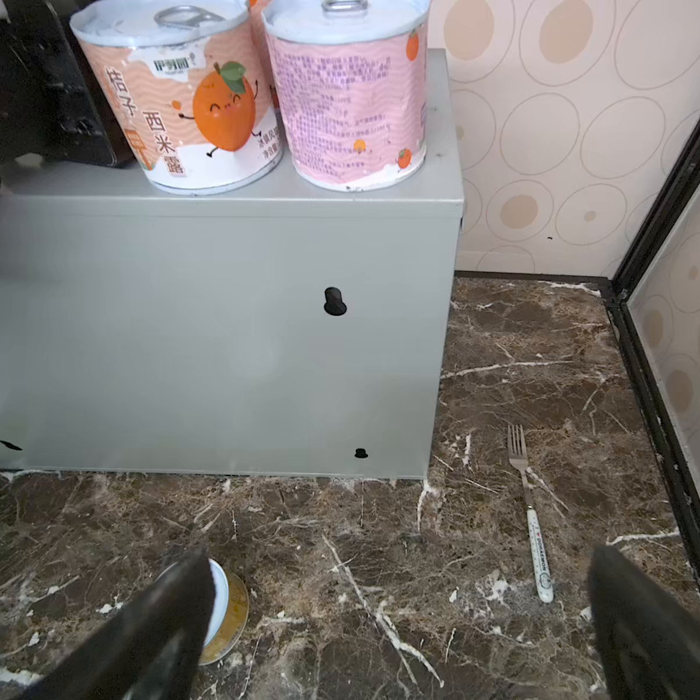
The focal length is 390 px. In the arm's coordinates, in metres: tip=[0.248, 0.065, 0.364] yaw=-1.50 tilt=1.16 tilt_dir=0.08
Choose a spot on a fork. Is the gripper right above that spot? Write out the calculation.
Fork: at (515, 433)
Spot straight below the gripper: (404, 662)
Gap right in the image ≈ 0.145 m
Gap up in the image ≈ 0.215 m
Image right, in the arm's axes = (cos(yaw), sin(yaw)) = (cos(-1.50), sin(-1.50)) = (0.071, -0.997)
Image up, in the arm's axes = (-sin(yaw), cos(yaw)) = (0.997, 0.071)
Move = gap right * image right + gap up * image up = 0.145 * (0.071, -0.997) + 0.215 * (0.997, 0.071) = (0.225, -0.129) m
New position = tip + move = (0.248, 0.065) + (0.225, -0.129) = (0.473, -0.064) m
Length of the move = sqrt(0.225^2 + (-0.129)^2) = 0.259 m
Lined up (within 0.02 m)? 0.259 >= 0.02, so no
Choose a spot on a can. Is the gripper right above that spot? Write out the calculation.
Can: at (173, 56)
Spot straight below the gripper: (404, 662)
Gap right in the image ≈ -0.084 m
Gap up in the image ≈ 0.157 m
Image right, in the arm's axes = (cos(yaw), sin(yaw)) = (cos(-1.50), sin(-1.50)) = (0.071, -0.997)
Image up, in the arm's axes = (-sin(yaw), cos(yaw)) = (0.997, 0.071)
Move = gap right * image right + gap up * image up = -0.084 * (0.071, -0.997) + 0.157 * (0.997, 0.071) = (0.151, 0.095) m
New position = tip + move = (0.248, 0.065) + (0.151, 0.095) = (0.399, 0.160) m
Length of the move = sqrt(0.151^2 + 0.095^2) = 0.178 m
Lined up (within 0.02 m)? 0.178 >= 0.02, so no
